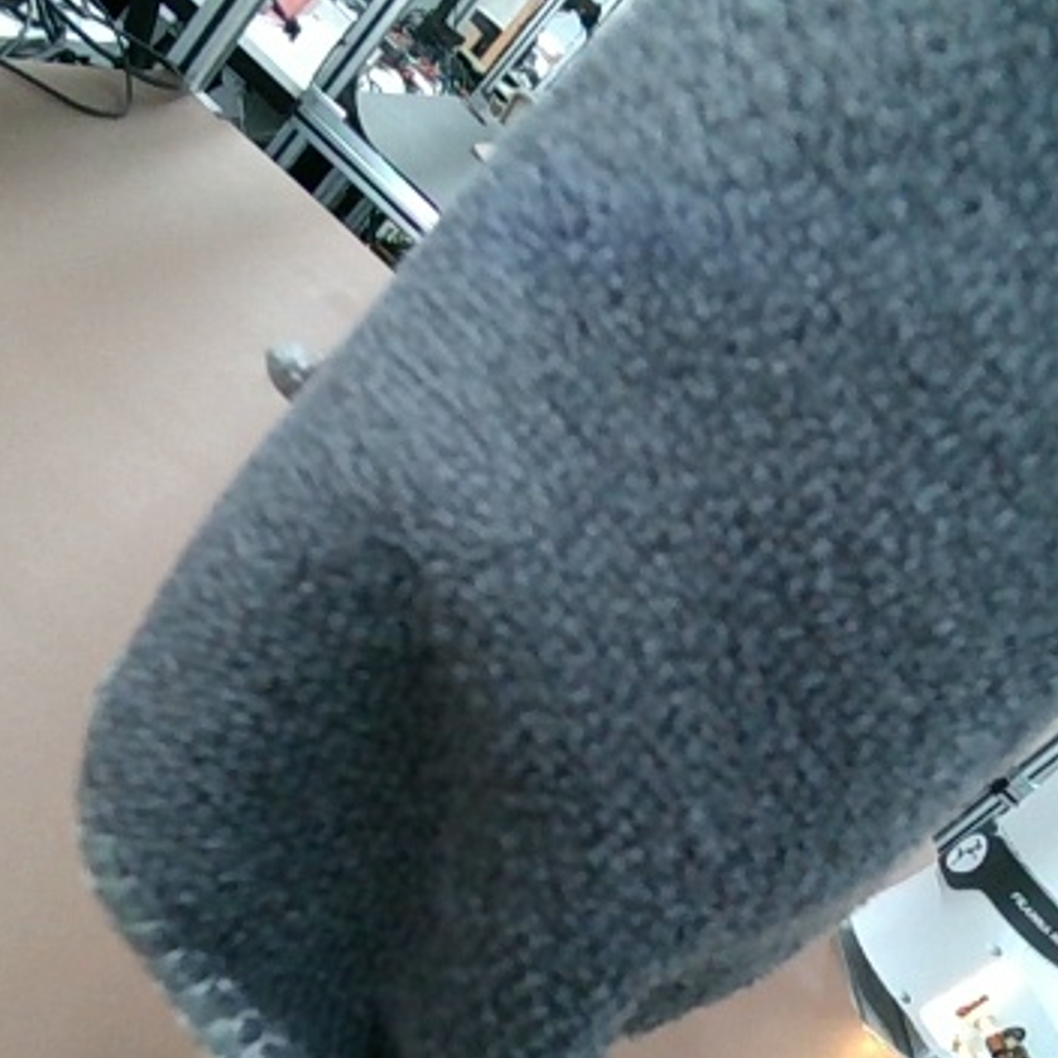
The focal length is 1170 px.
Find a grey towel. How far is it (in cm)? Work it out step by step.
Location: (894, 320)
Opposite edges: (512, 140), (1054, 711)
Span in pixels = √((1054 − 512)² + (711 − 140)²) = 787 px
Physical span ≈ 6.7 cm
Distance from the camera = focal length × physical span ÷ span in pixels = 1170 × 6.7 ÷ 787 = 10.0 cm
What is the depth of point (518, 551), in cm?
9.8
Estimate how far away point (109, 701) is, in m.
0.11
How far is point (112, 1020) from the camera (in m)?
0.38
